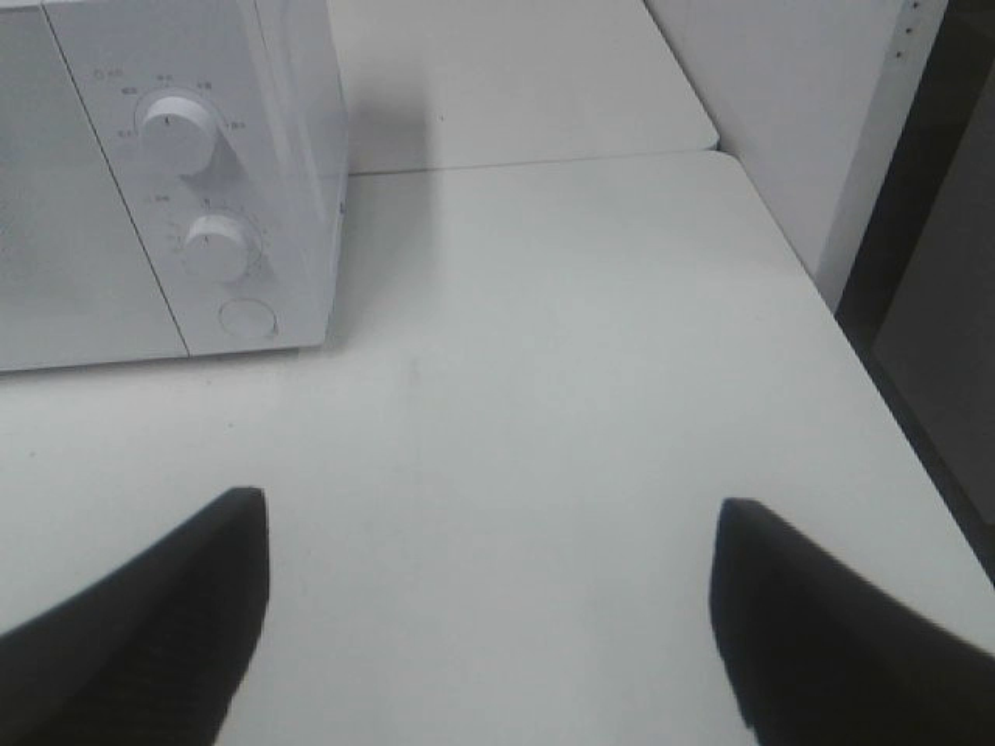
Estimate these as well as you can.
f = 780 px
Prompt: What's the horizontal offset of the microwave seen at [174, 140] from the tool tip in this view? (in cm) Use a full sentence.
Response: The left/right gap between the gripper fingers and the microwave seen at [174, 140] measures 16.0 centimetres left.

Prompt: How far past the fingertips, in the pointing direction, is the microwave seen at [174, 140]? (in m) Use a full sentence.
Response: For the fingertips to be even with the microwave seen at [174, 140], the arm must advance 0.316 metres.

